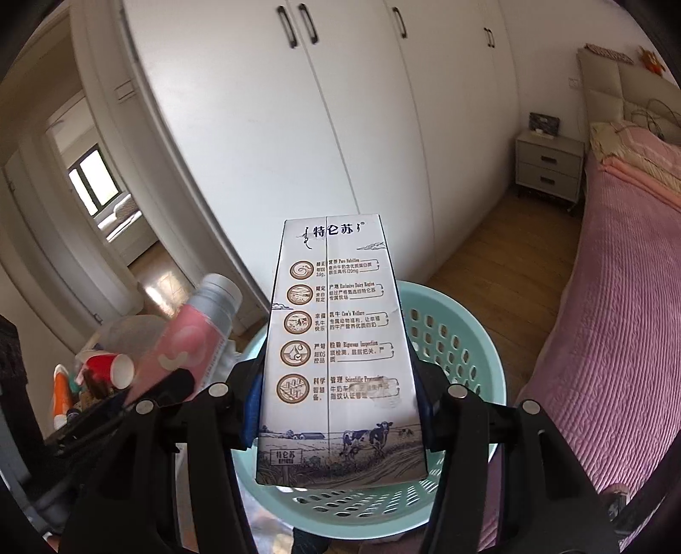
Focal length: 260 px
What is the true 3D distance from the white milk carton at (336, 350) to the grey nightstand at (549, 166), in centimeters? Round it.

Roughly 176 cm

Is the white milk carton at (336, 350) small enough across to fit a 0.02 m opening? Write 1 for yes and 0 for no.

0

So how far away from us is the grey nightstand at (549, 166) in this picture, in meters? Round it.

Roughly 1.10 m

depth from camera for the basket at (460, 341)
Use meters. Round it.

Roughly 0.23 m

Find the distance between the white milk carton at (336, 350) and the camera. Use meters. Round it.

Roughly 0.09 m

